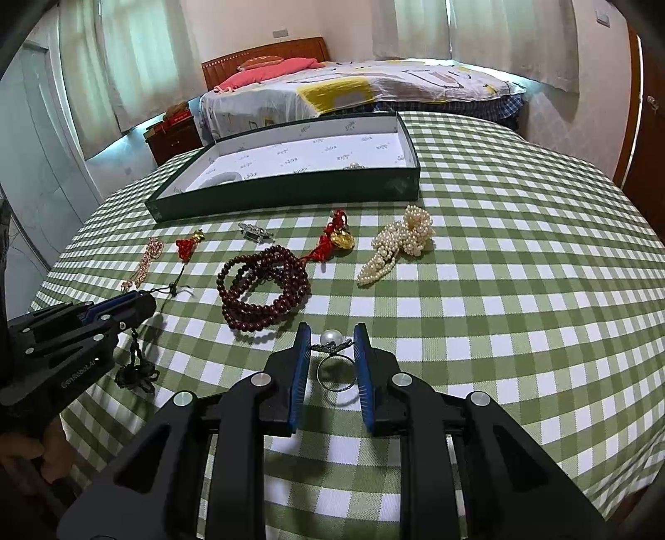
[request] How much depth separates the spot at (177, 360) from the spot at (466, 188) (centimetres)?
[reply] 8.8
[request] How far does the camera sit from the spot at (166, 452) (centimetres)?
[reply] 4.2
[request] how far the spot at (136, 276) from the spot at (220, 316)
In centimetres, please.
[reply] 14.2
[request] what is distance of the spot at (136, 276) to the camera
In centimetres, please.
[reply] 21.6
[request] Please estimate how far the spot at (213, 258) lies from the spot at (177, 360). In centimetres, please.
[reply] 9.9
